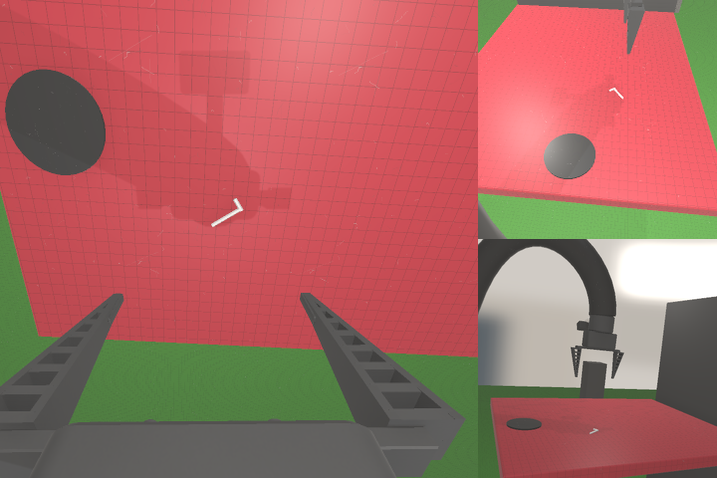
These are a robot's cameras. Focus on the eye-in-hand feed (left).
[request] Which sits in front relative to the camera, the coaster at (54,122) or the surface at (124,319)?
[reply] The coaster at (54,122).
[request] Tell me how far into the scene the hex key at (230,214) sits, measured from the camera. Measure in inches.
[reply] Somewhere near 11.5 inches.
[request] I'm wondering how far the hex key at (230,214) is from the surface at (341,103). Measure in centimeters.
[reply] Looks like 15.6 centimeters.
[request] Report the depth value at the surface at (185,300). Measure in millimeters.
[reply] 336 millimeters from the camera.
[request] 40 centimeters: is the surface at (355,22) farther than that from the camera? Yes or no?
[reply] no
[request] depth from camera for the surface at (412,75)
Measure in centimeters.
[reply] I'd say 26.1 centimeters.
